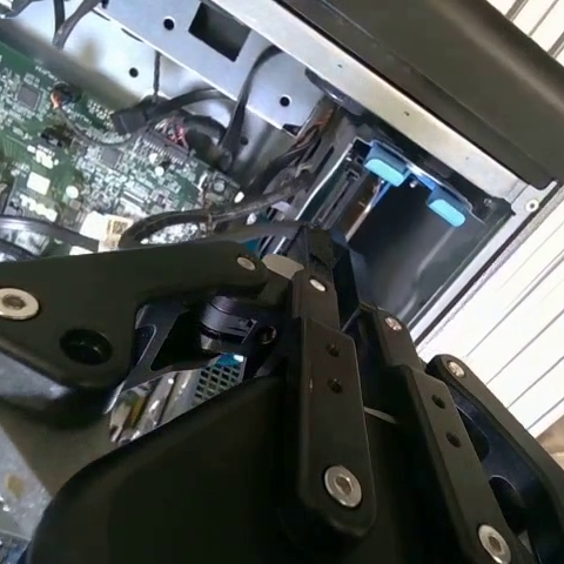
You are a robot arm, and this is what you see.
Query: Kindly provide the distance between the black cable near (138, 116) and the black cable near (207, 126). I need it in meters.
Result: 0.042
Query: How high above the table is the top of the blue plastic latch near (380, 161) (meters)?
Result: 0.155
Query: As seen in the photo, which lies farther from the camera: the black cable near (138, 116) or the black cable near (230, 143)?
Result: black cable near (138, 116)
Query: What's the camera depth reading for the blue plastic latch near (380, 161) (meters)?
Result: 0.177
